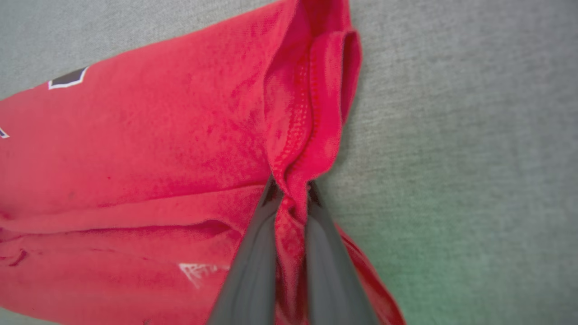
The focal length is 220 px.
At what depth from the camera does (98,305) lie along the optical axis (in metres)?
0.108

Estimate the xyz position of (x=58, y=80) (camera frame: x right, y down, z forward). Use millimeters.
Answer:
(-142, -49, 129)

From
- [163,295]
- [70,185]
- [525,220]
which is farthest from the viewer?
[70,185]

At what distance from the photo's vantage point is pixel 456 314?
77mm

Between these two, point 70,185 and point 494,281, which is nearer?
point 494,281

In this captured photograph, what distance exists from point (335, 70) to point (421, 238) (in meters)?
0.071

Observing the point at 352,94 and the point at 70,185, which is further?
the point at 70,185

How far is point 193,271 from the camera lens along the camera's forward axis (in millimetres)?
96

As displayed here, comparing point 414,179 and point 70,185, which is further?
point 70,185

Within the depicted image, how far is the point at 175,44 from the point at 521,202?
15.8 cm

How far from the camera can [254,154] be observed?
0.095 m

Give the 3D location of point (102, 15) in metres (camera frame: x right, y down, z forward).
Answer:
(-0.121, -0.094, 0.136)

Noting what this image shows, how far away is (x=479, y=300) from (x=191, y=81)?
147mm

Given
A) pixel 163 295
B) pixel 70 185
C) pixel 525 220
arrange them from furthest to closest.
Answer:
pixel 70 185 > pixel 163 295 > pixel 525 220

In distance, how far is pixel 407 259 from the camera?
8.2cm

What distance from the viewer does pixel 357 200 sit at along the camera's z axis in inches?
3.44

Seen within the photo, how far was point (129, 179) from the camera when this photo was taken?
11.3 cm

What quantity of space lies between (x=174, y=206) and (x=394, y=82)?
10.9 centimetres

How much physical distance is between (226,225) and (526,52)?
13.4 cm

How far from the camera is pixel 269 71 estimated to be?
89 millimetres

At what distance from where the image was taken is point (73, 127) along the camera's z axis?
12.2cm

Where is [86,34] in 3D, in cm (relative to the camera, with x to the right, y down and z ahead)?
(-13.3, -8.3, 13.9)

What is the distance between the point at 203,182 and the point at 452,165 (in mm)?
103
